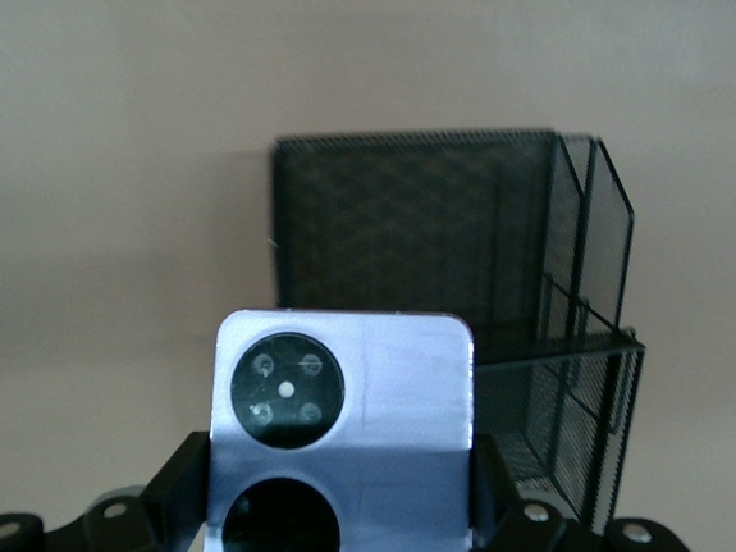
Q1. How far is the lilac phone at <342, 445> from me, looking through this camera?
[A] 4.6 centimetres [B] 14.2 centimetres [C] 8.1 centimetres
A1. [B] 14.2 centimetres

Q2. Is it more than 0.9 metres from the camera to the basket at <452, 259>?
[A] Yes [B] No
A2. [B] No

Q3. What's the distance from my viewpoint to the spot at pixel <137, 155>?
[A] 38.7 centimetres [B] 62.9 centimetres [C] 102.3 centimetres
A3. [A] 38.7 centimetres

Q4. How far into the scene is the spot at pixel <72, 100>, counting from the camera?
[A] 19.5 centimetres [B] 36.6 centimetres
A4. [B] 36.6 centimetres

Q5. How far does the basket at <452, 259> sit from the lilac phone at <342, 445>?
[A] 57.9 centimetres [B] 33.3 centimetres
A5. [B] 33.3 centimetres

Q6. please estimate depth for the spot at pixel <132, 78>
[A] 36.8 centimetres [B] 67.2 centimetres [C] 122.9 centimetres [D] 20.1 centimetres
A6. [A] 36.8 centimetres

